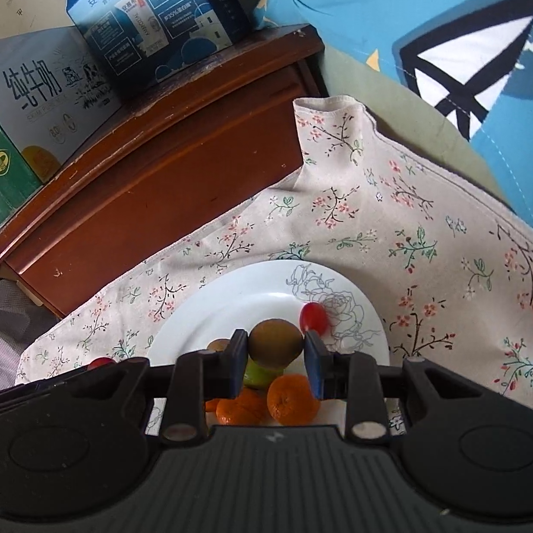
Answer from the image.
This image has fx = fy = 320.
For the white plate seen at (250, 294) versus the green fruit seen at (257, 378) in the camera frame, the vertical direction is up.
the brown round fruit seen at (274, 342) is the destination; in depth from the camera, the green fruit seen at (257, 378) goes closer
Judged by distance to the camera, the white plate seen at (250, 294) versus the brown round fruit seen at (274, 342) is farther.
